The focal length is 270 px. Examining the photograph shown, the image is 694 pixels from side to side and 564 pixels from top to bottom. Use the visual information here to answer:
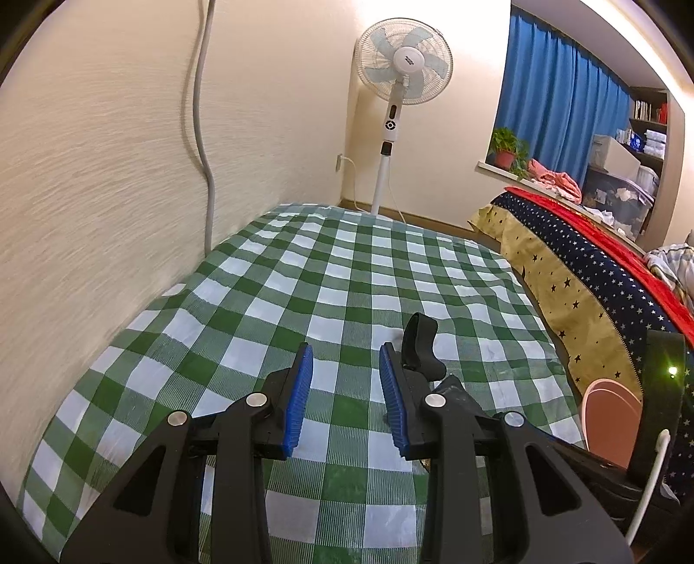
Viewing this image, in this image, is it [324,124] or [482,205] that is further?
[482,205]

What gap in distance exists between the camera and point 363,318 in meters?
0.276

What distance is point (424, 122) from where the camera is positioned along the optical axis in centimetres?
122.2

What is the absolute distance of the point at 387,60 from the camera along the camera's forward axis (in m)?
0.824

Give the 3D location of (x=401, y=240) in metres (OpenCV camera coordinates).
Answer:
(0.094, -0.076, 0.460)

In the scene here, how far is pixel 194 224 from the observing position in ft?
0.935

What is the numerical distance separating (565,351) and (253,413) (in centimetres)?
65.1

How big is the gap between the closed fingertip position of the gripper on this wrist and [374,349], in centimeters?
11.7

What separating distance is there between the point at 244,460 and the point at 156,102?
275mm

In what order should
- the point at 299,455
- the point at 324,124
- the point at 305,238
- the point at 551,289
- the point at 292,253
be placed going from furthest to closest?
the point at 324,124 → the point at 551,289 → the point at 305,238 → the point at 292,253 → the point at 299,455

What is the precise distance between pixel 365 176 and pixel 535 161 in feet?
4.675

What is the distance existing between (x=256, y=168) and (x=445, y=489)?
1.553 feet

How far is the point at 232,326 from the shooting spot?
22.2 centimetres

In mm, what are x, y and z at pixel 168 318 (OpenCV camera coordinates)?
(-157, 31, 196)

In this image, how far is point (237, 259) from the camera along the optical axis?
0.306 m

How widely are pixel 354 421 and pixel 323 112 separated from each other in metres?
0.819

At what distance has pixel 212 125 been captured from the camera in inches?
9.80

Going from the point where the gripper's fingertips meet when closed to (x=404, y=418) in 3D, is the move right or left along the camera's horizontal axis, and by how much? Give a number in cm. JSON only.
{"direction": "right", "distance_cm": 1.8}

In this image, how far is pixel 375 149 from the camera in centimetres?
135.4

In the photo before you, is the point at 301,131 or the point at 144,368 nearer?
the point at 144,368

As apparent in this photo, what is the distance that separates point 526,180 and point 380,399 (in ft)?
5.579

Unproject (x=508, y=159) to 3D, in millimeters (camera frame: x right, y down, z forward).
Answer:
(1088, -836, 1423)

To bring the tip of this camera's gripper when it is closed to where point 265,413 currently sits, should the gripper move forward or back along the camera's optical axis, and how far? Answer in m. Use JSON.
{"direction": "back", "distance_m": 0.059}

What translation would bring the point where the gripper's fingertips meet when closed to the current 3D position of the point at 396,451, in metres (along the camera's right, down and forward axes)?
(0.035, 0.083, 0.029)

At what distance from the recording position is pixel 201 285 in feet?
0.789

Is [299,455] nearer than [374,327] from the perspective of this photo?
Yes

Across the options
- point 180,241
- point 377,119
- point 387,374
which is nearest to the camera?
point 387,374
